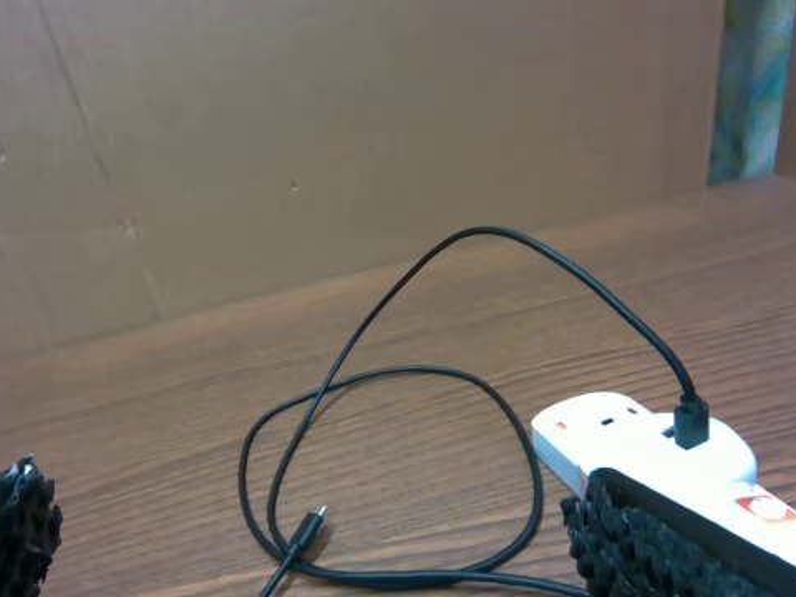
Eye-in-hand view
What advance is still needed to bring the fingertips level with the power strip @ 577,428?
around 17.6cm
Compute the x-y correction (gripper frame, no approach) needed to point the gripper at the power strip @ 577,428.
14.4cm to the right, then 12.5cm down
